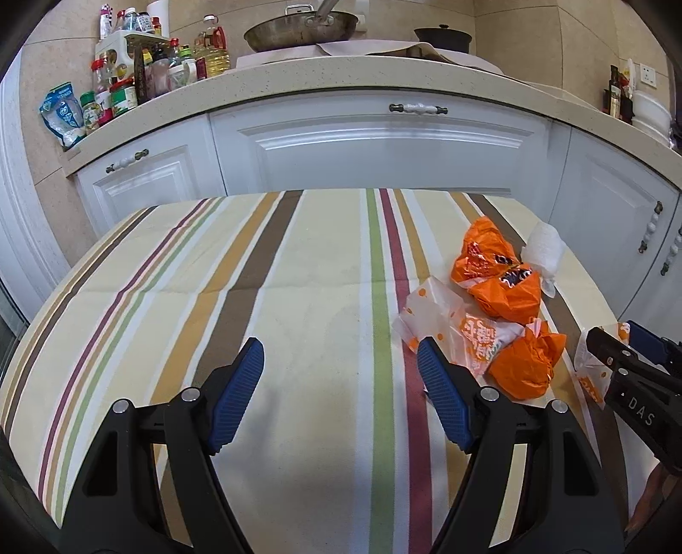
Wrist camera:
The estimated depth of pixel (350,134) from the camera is 0.446 m.
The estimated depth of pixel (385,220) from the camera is 0.309 m.
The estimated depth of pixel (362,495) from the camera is 0.101 m.
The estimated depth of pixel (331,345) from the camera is 0.179 m.
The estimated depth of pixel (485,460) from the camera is 0.047 m.
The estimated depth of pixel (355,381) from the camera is 0.157 m.
